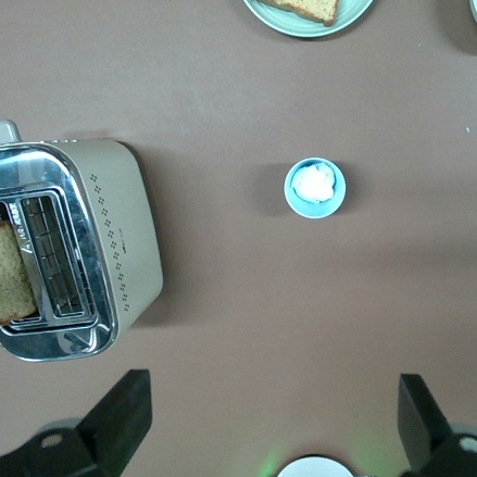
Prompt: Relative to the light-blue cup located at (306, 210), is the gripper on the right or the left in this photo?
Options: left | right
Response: left

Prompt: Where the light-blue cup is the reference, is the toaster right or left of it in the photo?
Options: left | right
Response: left

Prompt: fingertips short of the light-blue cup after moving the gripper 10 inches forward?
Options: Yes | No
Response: Yes

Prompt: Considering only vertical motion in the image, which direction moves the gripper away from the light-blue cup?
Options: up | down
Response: down

